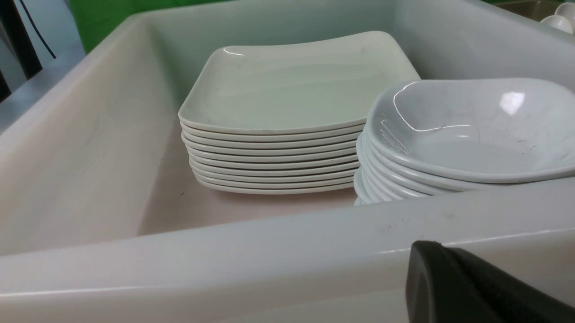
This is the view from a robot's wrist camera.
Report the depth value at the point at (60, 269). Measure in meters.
Somewhere near 0.137 m.
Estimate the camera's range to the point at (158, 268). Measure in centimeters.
13.2 cm.
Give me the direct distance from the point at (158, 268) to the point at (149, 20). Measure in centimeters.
About 48.6 cm apart.
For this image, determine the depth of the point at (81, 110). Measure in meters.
Somewhere near 0.307 m.
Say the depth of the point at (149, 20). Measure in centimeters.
Somewhere near 53.8 cm.
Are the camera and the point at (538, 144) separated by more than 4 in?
Yes
